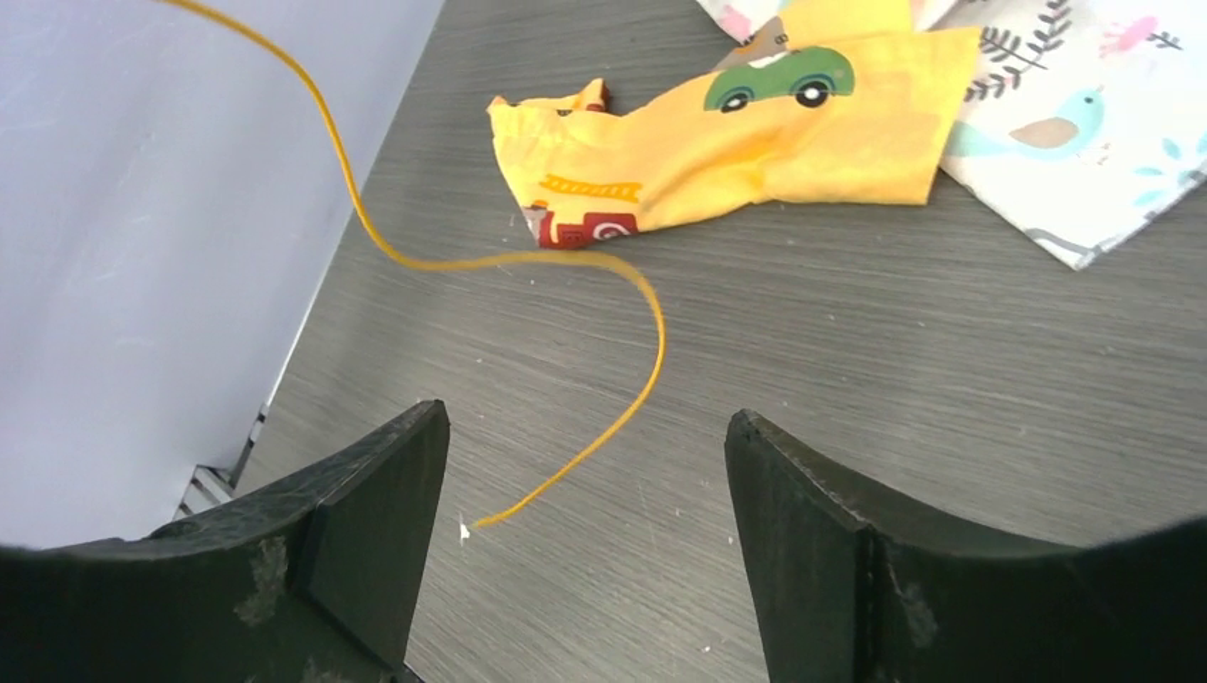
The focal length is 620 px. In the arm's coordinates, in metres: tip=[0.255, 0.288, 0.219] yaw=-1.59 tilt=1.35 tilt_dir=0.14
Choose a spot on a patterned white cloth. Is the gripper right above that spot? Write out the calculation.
Patterned white cloth: pixel (1079, 135)
Where the gripper would land: (823, 525)
Gap right in the picture ≈ 0.148 m
Gap up in the picture ≈ 0.163 m
Picture right, in the arm's axes = (cos(yaw), sin(yaw)) = (cos(-1.59), sin(-1.59)) = (-0.019, -1.000)
Picture up, in the arm's axes = (-sin(yaw), cos(yaw)) = (1.000, -0.019)
Move = gap right * picture right + gap up * picture up = 0.148 * (-0.019, -1.000) + 0.163 * (1.000, -0.019) = (0.160, -0.151) m
New position = tip + move = (0.255, 0.288) + (0.160, -0.151) = (0.415, 0.137) m
Distance to move = sqrt(0.160^2 + (-0.151)^2) = 0.220 m
Lined up (within 0.02 m)? 0.220 >= 0.02, so no
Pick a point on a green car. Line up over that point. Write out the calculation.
Green car: pixel (810, 74)
Where the gripper would land: (823, 525)
Gap right in the picture ≈ 0.041 m (as if seen from straight overhead; perspective puts the point's pixel left of the landing spot)
Gap up in the picture ≈ 0.242 m
Picture right, in the arm's axes = (cos(yaw), sin(yaw)) = (cos(-1.59), sin(-1.59)) = (-0.019, -1.000)
Picture up, in the arm's axes = (-sin(yaw), cos(yaw)) = (1.000, -0.019)
Move = gap right * picture right + gap up * picture up = 0.041 * (-0.019, -1.000) + 0.242 * (1.000, -0.019) = (0.241, -0.046) m
New position = tip + move = (0.255, 0.288) + (0.241, -0.046) = (0.496, 0.242) m
Distance to move = sqrt(0.241^2 + (-0.046)^2) = 0.245 m
Lined up before the move (within 0.02 m)? 0.245 >= 0.02, so no
